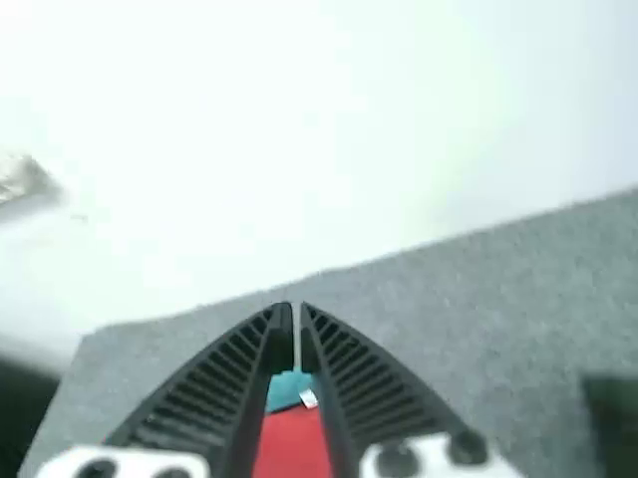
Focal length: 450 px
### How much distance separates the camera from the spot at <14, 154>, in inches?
18.7 in.

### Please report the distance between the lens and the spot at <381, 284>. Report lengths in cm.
54.6 cm.

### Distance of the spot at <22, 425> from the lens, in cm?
76.1 cm.

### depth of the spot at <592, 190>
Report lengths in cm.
53.9 cm.

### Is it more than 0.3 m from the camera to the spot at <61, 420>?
Yes.

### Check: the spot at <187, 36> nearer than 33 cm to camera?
No.

